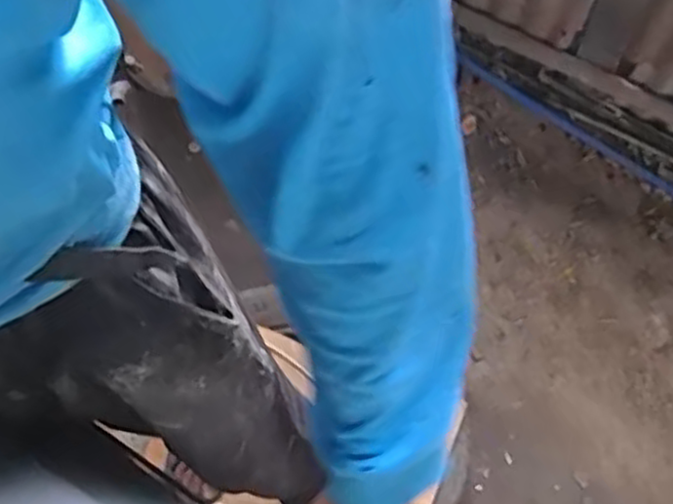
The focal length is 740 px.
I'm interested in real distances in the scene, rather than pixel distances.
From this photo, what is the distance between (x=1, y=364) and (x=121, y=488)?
18.8 cm

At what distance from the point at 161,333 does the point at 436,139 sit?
1.056ft

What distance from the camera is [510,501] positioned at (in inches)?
56.45

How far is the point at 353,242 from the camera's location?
0.351 meters

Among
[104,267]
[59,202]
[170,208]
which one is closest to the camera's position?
[59,202]

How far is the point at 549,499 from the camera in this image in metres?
1.440

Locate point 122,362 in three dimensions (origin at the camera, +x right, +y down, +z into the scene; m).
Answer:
(-0.166, 0.087, 0.594)

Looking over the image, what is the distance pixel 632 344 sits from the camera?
154.9cm

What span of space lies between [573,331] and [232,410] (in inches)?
41.23

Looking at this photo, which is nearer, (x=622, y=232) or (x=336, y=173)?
(x=336, y=173)

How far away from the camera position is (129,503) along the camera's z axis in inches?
25.66

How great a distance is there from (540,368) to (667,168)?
1.862ft

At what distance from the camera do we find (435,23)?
0.995ft

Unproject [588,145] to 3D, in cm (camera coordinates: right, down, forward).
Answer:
(58.8, -24.8, 171.2)

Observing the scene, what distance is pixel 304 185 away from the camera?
0.335 meters

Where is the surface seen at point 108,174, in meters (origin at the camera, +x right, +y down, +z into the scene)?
(-0.132, -0.044, 0.456)

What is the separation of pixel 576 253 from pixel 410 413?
1274 millimetres

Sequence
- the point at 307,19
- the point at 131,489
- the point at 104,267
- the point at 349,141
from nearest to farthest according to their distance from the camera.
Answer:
the point at 307,19
the point at 349,141
the point at 104,267
the point at 131,489

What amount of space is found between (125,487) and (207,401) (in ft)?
0.358

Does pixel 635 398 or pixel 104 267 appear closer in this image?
pixel 104 267

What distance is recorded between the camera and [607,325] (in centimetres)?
154.9

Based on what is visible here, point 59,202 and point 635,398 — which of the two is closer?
point 59,202

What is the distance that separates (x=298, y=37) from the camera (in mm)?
271
